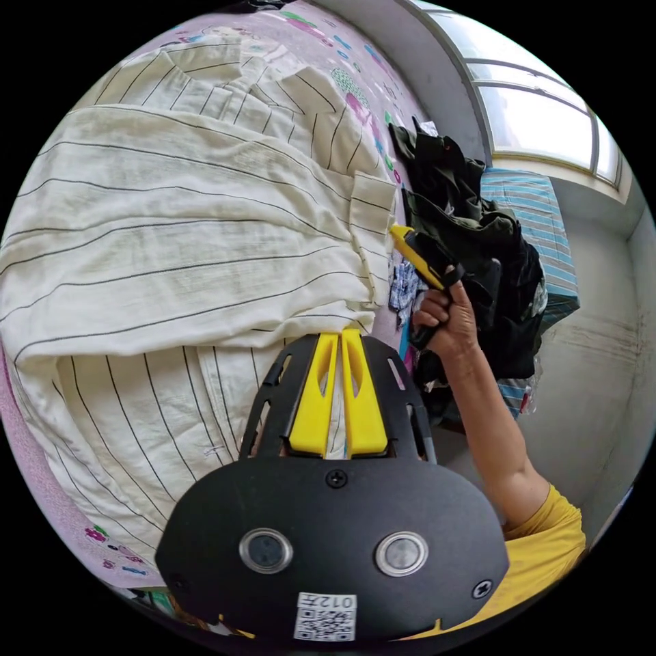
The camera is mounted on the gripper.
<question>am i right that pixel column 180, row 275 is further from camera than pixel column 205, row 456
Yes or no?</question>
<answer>no</answer>
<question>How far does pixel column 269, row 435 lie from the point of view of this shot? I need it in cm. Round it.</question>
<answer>6</answer>
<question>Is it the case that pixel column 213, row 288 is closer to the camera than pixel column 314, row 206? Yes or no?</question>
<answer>yes</answer>
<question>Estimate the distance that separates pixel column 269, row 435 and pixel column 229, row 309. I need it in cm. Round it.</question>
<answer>9</answer>
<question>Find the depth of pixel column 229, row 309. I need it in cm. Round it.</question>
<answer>12</answer>
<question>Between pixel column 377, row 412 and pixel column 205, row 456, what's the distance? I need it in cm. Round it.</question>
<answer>15</answer>
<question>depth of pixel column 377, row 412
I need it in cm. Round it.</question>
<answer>7</answer>
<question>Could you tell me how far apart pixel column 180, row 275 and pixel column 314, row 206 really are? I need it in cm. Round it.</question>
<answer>13</answer>
